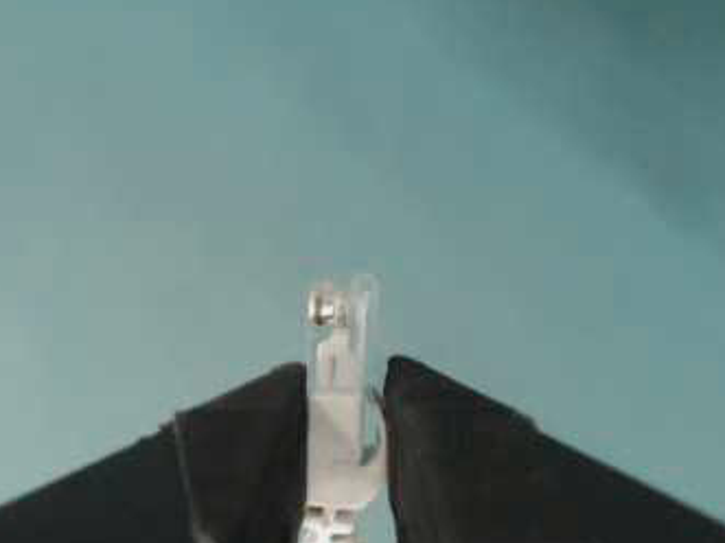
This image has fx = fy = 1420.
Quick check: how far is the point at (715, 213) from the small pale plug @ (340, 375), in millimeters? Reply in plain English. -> About 82 mm, straight-line.
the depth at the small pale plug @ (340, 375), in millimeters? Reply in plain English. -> Close to 159 mm.
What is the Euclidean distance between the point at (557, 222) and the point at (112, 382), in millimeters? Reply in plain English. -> I'd say 96 mm.
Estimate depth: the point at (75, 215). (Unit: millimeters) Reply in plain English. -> It's roughly 275 mm from the lens.
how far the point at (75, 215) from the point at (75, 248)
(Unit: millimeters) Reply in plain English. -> It comes to 6 mm.
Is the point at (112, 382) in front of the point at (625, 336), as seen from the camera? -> No.
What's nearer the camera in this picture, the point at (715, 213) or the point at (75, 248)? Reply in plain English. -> It looks like the point at (715, 213) is nearer.
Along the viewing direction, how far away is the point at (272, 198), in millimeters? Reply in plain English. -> It's 254 mm away.
